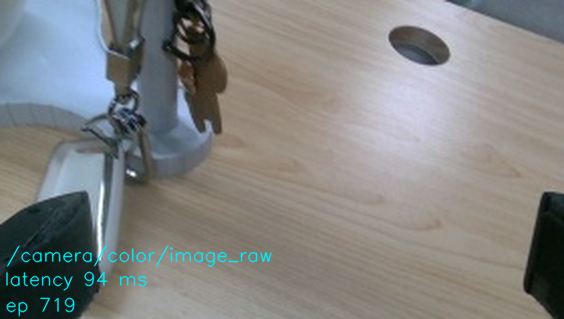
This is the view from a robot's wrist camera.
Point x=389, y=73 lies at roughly 31.7 centimetres from the camera.
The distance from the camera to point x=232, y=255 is 20.4 centimetres.
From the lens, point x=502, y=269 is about 22.8 centimetres away.
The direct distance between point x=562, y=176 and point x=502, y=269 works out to 9.6 centimetres.
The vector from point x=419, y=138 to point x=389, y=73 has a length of 6.2 centimetres.
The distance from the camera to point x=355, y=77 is 30.6 centimetres.
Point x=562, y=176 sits 28.2 centimetres from the camera.
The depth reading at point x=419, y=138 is 27.9 centimetres.
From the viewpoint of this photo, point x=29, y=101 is 22.1 centimetres away.
